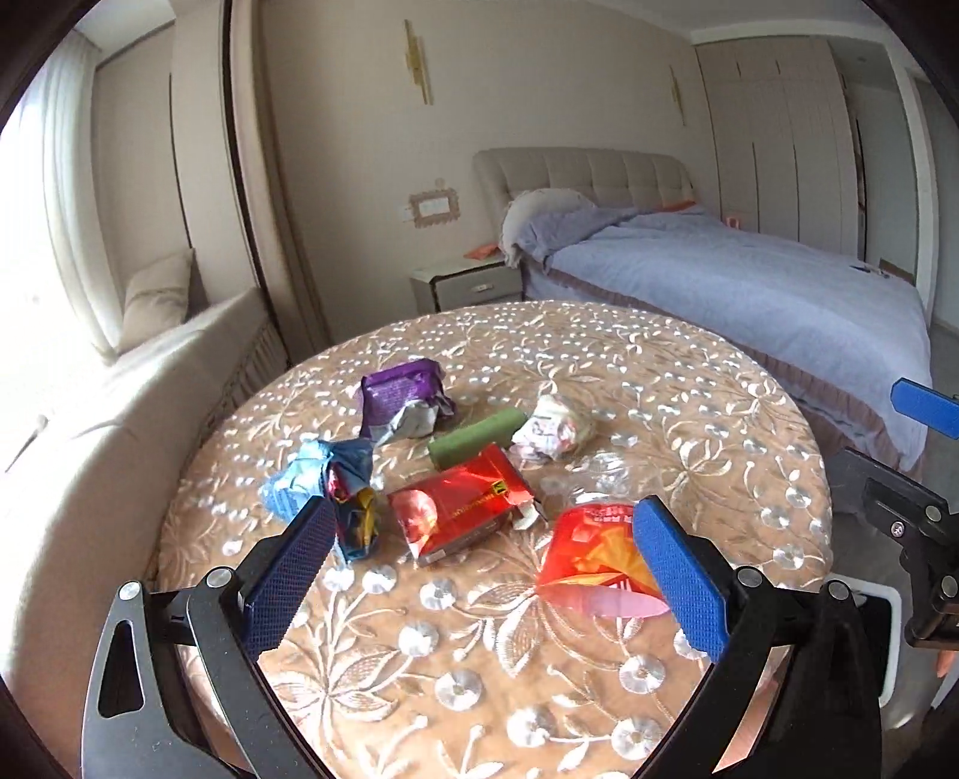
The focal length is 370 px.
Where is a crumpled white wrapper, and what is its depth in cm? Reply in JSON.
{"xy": [554, 429], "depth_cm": 28.8}
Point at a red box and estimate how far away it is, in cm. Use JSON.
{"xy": [464, 509], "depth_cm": 22.8}
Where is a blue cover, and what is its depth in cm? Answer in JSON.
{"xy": [749, 282], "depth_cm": 80.3}
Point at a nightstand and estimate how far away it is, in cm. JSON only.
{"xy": [467, 284], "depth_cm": 167.4}
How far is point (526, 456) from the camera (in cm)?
30.1
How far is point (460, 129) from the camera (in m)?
1.653
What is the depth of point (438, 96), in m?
1.512
